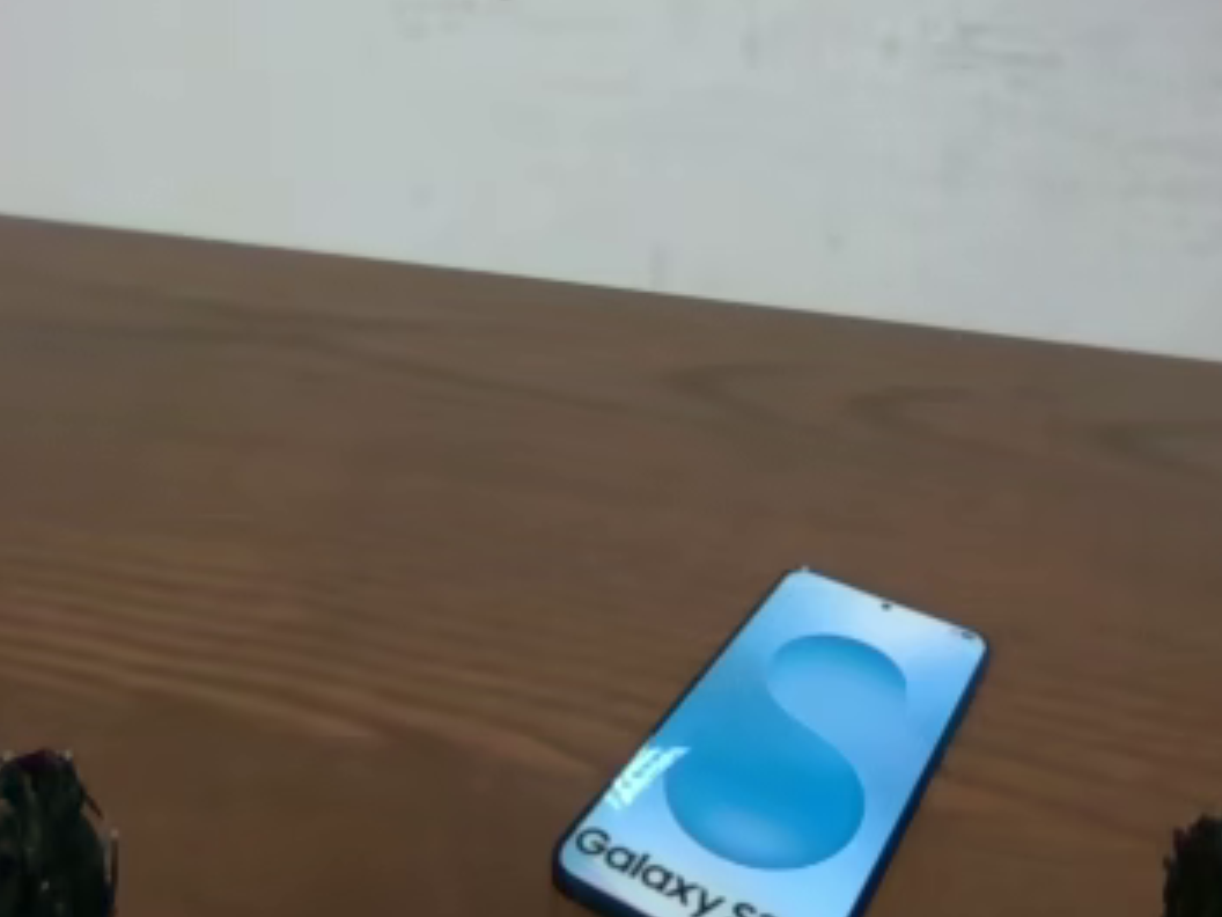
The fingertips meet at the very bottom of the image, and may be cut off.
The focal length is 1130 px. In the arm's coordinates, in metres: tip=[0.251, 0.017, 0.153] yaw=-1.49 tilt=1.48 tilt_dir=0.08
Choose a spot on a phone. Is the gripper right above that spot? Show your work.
Phone: pixel (723, 852)
Spot straight below the gripper: below the picture
Gap right in the picture ≈ 0.035 m
Gap up in the picture ≈ 0.134 m
Picture right, in the arm's axes = (cos(yaw), sin(yaw)) = (cos(-1.49), sin(-1.49)) = (0.081, -0.997)
Picture up, in the arm's axes = (-sin(yaw), cos(yaw)) = (0.997, 0.081)
Move = gap right × picture right + gap up × picture up = 0.035 × (0.081, -0.997) + 0.134 × (0.997, 0.081) = (0.136, -0.024) m
New position = tip + move = (0.251, 0.017) + (0.136, -0.024) = (0.387, -0.007) m
Distance to move = √(0.136² + (-0.024)²) = 0.138 m
Lined up (within 0.02 m)? 0.138 ≥ 0.02, so no
